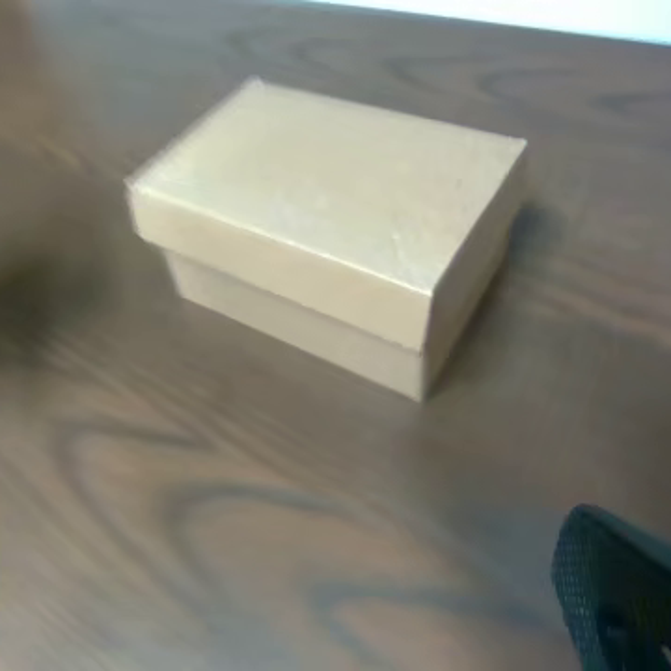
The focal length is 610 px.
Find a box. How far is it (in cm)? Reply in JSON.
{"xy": [327, 205], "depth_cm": 32.9}
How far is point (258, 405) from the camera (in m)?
0.383
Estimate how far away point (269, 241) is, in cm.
32.2
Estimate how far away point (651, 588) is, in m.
0.072
